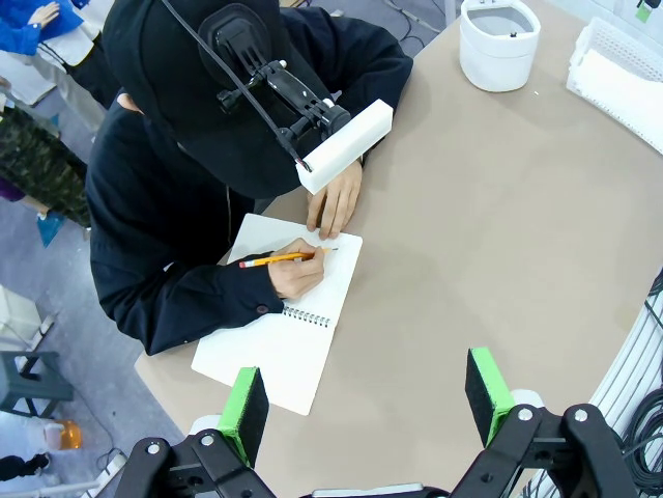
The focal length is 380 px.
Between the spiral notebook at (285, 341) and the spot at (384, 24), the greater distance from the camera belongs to the spot at (384, 24).
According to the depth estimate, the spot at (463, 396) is 18.6 inches from the camera.
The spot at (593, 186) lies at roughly 20.3 inches from the camera.
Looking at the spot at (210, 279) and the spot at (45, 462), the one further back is the spot at (45, 462).
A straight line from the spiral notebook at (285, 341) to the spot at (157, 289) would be 8.6 inches long.
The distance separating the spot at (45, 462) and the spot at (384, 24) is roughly 127.8 inches.
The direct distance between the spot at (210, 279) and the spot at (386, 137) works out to 14.6 inches.
